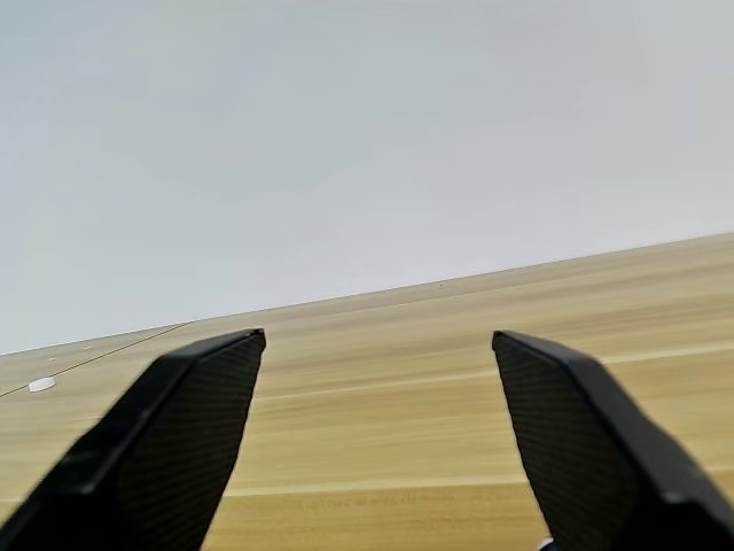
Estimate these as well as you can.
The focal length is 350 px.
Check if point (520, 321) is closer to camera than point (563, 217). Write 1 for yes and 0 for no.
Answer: 1
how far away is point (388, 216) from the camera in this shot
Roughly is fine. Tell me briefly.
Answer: Around 53 cm.
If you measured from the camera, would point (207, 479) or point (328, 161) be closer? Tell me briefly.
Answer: It looks like point (207, 479) is nearer.
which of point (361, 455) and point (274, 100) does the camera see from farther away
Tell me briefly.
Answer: Point (274, 100) is more distant.
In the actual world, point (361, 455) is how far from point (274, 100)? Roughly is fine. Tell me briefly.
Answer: About 50 cm apart.
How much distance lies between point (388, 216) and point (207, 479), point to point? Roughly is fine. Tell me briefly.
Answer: The distance is about 49 cm.
